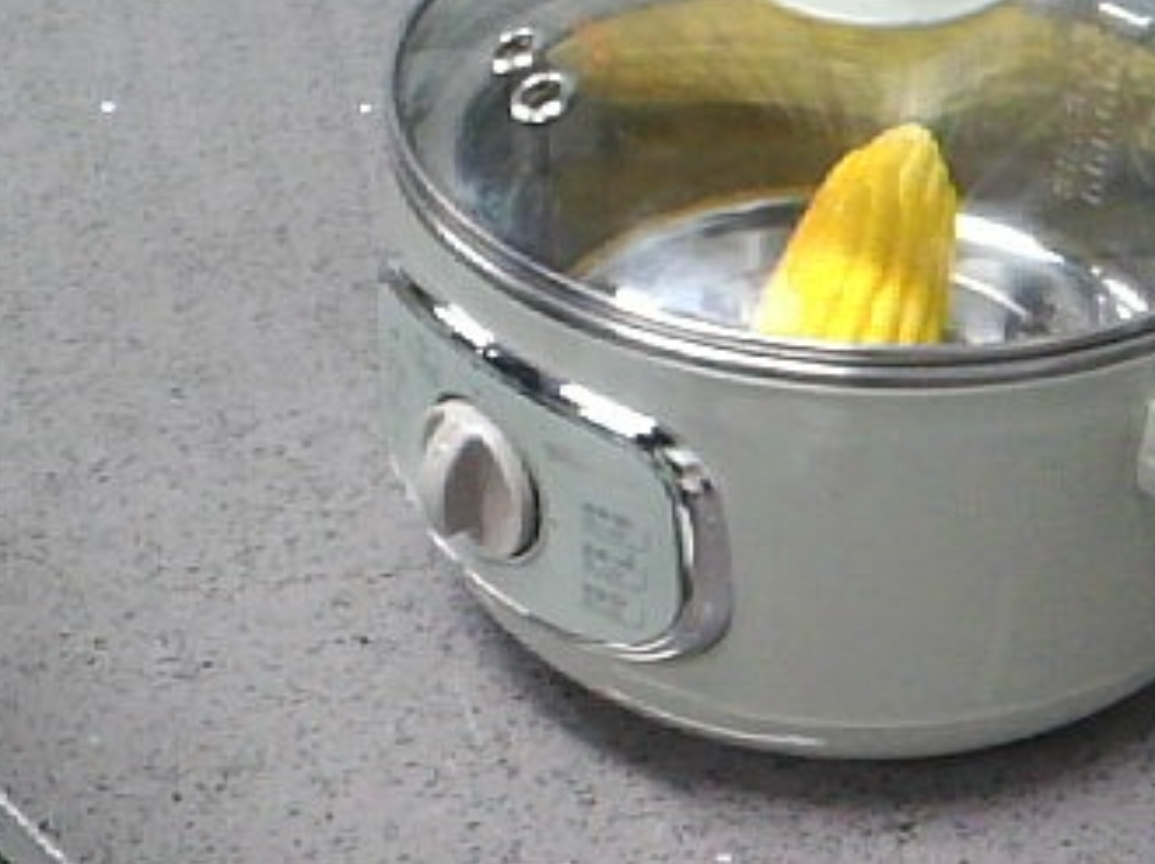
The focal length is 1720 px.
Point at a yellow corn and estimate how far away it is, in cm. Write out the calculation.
Position in the image: (866, 271)
Edges: (798, 223), (954, 243)
Size in the image = √((954 − 798)² + (243 − 223)²) = 157 px
Actual size ≈ 4.3 cm
Depth = focal length × actual size / size in the image = 1720 × 4.3 / 157 = 47.1 cm
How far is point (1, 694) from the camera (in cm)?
46.1
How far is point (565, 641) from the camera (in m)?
0.417
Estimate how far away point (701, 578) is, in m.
0.377
